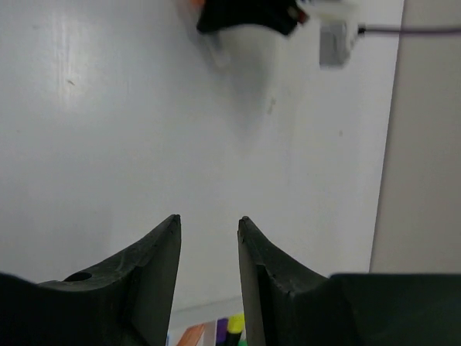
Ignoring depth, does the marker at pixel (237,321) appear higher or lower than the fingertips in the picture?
Lower
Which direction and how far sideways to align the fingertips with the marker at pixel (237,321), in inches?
Right by 1.2 in
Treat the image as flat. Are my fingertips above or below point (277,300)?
Above
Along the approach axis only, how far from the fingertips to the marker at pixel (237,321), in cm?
5.5 cm
